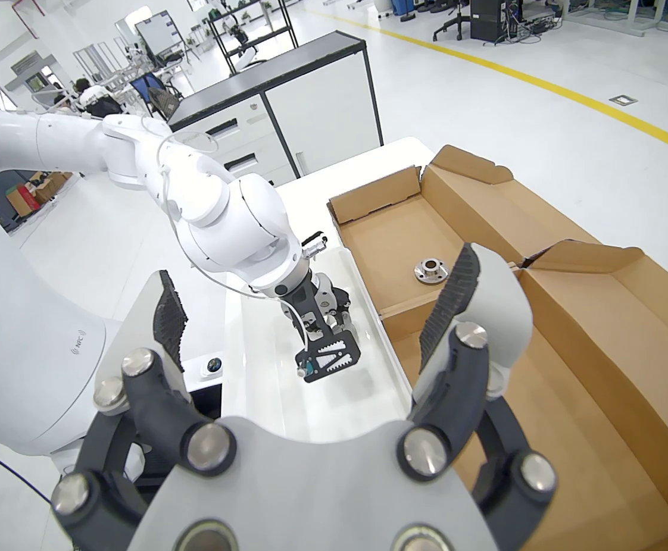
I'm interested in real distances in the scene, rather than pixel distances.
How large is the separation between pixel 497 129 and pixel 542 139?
0.301 m

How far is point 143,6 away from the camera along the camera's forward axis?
14.653 ft

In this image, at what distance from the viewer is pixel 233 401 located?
1.535 ft

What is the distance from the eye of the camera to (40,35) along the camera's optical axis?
4.248 metres

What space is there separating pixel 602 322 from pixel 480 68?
3.107m

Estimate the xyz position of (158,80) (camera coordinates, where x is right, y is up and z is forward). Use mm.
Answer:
(-2642, 2902, 3868)

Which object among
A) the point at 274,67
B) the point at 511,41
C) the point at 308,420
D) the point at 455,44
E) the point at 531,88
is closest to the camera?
the point at 308,420

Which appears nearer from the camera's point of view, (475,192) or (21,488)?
(475,192)

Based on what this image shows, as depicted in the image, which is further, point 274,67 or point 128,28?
point 128,28

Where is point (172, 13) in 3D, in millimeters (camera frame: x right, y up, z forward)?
(-3002, 4841, 4620)

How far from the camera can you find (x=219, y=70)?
13.268ft

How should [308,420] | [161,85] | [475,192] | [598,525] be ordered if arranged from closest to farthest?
[598,525], [308,420], [475,192], [161,85]

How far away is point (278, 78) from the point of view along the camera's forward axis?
2.850 ft

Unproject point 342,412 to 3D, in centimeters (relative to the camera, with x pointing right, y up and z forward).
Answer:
(0.8, -19.2, 41.5)

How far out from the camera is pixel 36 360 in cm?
34.6

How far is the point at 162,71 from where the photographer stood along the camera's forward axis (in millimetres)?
4035

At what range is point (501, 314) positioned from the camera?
8.1 cm

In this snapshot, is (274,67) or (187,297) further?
(187,297)

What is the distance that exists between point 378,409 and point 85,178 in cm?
536.5

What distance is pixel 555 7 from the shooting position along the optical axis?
2.803 metres

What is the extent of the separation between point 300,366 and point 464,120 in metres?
2.377

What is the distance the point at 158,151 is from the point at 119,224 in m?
2.933

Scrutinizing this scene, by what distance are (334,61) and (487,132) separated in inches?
59.09
